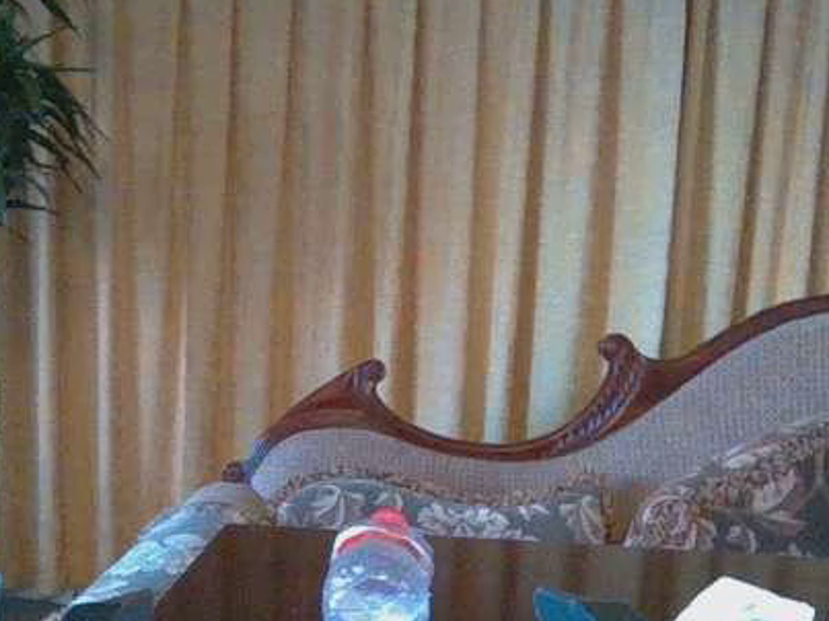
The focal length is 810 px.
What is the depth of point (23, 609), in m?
2.607
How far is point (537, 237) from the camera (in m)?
2.357
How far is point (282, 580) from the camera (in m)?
0.623
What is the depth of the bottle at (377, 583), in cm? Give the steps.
Real span ~ 6.7 cm
Edge pixels: (323, 583), (430, 583)
Apparent span = 430 - 323 = 107 px
Distance = focal length * real span / apparent span = 810 * 6.7 / 107 = 50.7 cm
